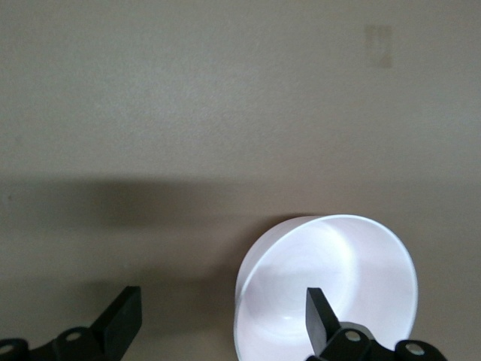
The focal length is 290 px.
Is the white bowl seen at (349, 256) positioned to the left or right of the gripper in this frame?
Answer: It's right for the white bowl seen at (349, 256).
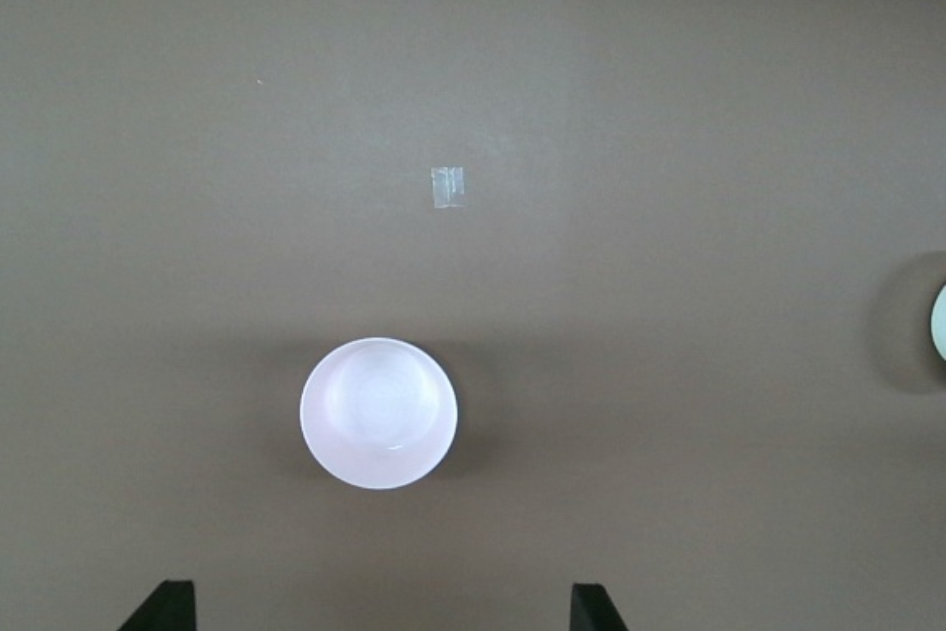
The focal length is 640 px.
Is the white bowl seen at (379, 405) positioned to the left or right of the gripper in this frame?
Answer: It's left for the white bowl seen at (379, 405).
